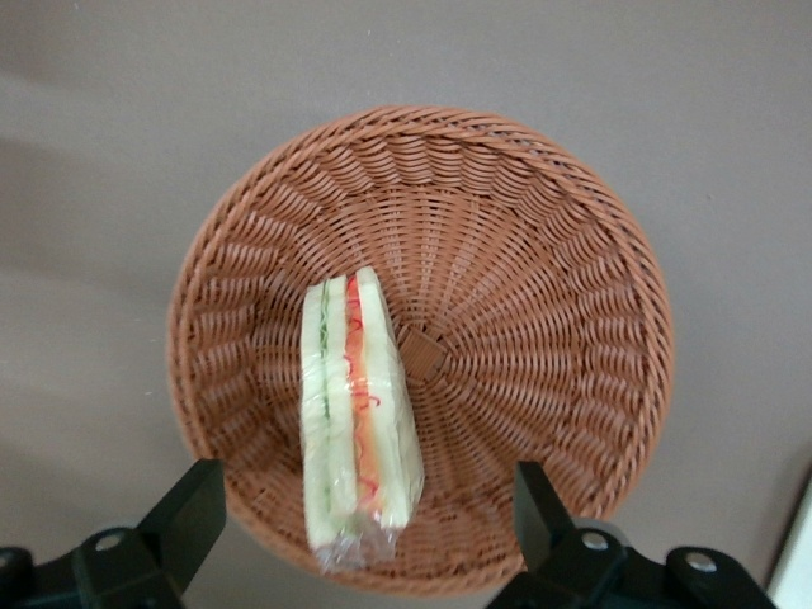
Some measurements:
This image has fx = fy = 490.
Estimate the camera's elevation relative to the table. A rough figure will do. Around 13 inches
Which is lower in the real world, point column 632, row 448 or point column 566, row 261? Point column 566, row 261
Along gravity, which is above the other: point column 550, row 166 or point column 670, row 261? Point column 550, row 166
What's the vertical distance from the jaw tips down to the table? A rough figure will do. Around 7 inches
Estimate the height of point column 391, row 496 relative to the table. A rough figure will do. Around 5 inches
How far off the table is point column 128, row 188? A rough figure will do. Around 0 inches
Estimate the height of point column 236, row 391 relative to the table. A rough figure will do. Around 1 inch
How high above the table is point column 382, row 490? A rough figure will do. Around 4 inches
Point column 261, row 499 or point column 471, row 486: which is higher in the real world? Point column 261, row 499
